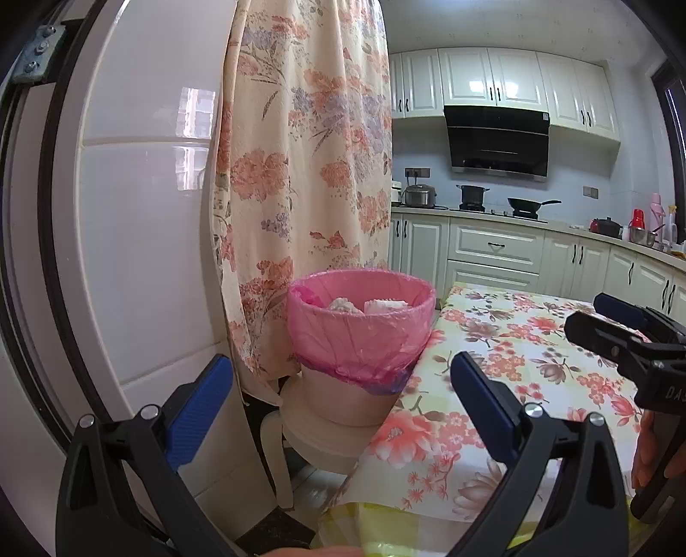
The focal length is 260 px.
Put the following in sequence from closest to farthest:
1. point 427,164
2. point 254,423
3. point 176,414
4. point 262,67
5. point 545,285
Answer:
point 176,414 < point 262,67 < point 254,423 < point 545,285 < point 427,164

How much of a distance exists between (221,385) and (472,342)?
1.296ft

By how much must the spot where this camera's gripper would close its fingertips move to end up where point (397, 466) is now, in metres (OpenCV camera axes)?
(0.050, 0.130, 0.060)

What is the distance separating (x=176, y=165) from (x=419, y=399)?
41.8cm

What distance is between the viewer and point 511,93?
137.3 centimetres

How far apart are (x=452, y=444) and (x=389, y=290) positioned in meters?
0.336

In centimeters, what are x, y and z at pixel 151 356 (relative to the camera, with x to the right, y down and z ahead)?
(-25.9, 10.0, 28.0)

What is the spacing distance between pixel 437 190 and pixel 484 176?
48.3 centimetres

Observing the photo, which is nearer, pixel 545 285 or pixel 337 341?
pixel 337 341

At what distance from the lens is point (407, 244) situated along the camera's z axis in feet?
6.647

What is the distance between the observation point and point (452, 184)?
7.156ft

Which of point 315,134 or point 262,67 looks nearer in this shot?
point 262,67

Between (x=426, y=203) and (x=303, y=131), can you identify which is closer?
(x=303, y=131)

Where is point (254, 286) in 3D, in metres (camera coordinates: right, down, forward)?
(-0.148, 0.008, 0.433)

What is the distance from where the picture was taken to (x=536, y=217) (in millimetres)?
1592

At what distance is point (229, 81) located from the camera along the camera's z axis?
29.1 centimetres

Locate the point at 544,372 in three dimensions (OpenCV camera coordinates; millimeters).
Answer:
(291, 130, 281)

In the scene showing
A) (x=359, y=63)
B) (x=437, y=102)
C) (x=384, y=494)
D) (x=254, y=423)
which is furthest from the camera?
(x=437, y=102)

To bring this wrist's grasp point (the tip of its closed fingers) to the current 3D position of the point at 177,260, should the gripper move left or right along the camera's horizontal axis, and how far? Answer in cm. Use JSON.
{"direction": "left", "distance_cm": 21.8}

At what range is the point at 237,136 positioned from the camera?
0.352 meters

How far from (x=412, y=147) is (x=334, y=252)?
222.1 centimetres

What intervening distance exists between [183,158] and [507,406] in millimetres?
393

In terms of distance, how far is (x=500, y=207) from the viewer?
1979 mm

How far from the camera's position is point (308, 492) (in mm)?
611

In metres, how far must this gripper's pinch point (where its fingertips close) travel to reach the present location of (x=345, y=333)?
0.193

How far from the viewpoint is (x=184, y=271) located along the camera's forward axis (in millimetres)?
313

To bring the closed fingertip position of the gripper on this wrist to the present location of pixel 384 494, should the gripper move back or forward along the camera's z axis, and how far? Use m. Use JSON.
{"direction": "forward", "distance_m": 0.035}
